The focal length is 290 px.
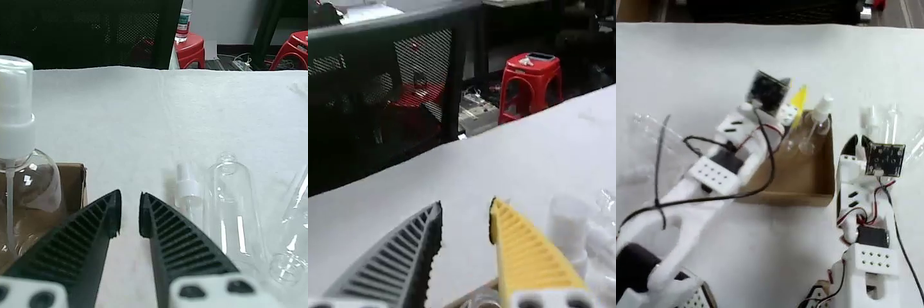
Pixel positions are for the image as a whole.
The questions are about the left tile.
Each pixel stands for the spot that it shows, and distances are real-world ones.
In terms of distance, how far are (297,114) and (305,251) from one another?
0.650ft

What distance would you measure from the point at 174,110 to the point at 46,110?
0.154 metres

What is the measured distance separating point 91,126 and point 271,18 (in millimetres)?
2033

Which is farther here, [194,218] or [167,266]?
[194,218]

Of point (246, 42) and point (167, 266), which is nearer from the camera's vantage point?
point (167, 266)

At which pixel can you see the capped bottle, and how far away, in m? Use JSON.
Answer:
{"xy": [19, 186], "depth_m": 0.145}

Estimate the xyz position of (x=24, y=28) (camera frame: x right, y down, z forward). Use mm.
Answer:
(-239, -232, 525)

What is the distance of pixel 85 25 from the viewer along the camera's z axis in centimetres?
52.4

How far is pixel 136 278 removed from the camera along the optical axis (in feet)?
0.676

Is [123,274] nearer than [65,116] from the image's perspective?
Yes

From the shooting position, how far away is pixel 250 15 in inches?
79.03

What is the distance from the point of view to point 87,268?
0.296 ft

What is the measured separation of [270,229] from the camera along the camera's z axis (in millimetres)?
247

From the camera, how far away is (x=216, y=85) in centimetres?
41.1

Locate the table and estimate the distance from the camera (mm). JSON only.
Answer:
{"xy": [122, 96], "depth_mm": 372}

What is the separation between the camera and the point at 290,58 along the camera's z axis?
1.622 metres

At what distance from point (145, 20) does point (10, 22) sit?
24.5 cm

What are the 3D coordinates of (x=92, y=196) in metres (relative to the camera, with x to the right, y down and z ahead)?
(-0.054, 0.038, 0.254)

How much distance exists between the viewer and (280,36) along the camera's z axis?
2.104m
